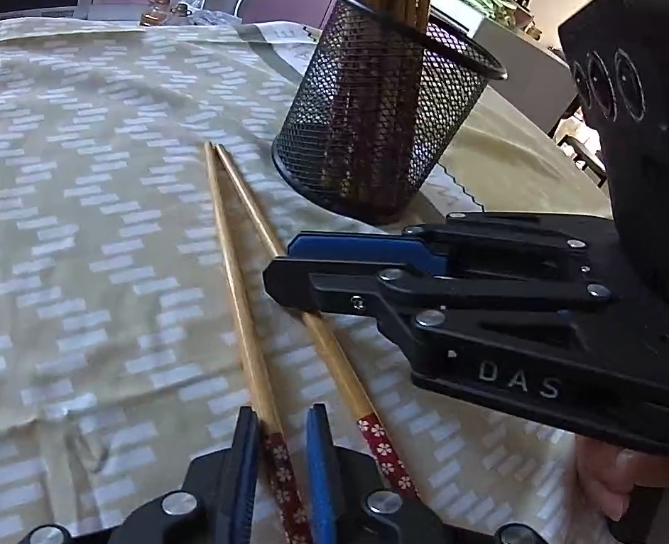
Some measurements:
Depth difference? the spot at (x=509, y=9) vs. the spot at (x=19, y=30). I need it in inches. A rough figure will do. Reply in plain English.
Estimated 22 inches.
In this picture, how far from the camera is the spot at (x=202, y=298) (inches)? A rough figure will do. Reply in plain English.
It's about 6 inches away.
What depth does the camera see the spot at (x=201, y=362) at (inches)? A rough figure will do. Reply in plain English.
5 inches.
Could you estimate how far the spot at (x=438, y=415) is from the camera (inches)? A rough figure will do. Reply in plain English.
The spot at (x=438, y=415) sits about 6 inches away.
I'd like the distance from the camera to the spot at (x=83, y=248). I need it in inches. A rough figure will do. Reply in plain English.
The spot at (x=83, y=248) sits about 5 inches away.
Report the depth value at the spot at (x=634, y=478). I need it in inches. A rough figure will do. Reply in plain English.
5 inches from the camera.
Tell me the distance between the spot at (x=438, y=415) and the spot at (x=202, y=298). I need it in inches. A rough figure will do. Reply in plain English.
My estimate is 4 inches.
